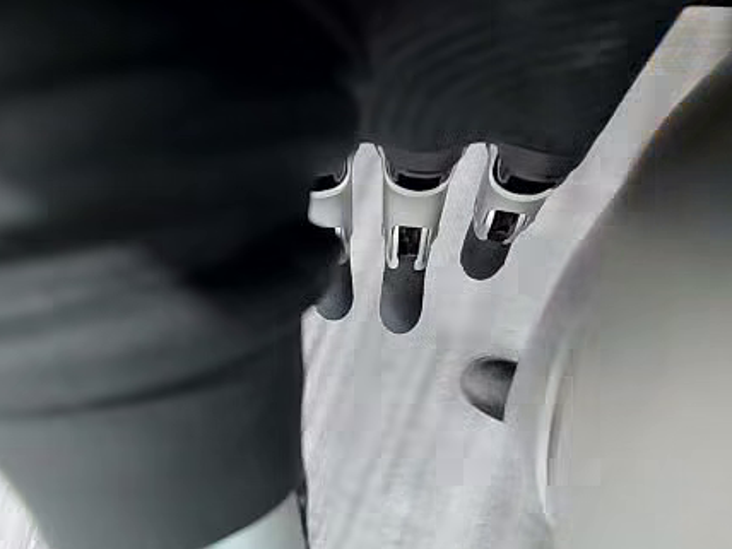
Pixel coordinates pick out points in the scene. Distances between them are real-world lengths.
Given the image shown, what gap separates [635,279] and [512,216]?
3.7cm

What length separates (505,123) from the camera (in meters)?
0.090

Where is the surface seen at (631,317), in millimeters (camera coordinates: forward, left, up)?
(134, -70, -11)

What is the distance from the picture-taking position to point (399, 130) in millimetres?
90

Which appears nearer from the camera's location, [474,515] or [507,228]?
[507,228]

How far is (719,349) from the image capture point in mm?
111

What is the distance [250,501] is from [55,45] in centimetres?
5.2

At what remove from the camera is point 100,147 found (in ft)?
0.147

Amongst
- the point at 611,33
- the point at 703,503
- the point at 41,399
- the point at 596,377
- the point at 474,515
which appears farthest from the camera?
the point at 474,515

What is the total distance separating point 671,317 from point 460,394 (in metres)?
0.465

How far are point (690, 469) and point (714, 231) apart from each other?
2.19 inches

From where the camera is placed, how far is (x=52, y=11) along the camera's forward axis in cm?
4.1

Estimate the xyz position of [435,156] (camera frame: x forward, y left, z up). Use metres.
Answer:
(0.112, -0.015, 0.024)

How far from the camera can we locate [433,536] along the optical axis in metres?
0.535

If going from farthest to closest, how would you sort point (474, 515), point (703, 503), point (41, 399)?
point (474, 515)
point (703, 503)
point (41, 399)

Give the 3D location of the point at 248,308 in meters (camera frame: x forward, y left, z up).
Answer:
(0.056, 0.013, -0.004)

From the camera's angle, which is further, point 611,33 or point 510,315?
point 510,315

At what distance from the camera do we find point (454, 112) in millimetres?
86

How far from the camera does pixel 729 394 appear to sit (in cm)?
10.9

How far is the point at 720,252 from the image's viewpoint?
0.112 metres

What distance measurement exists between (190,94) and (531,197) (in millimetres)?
111
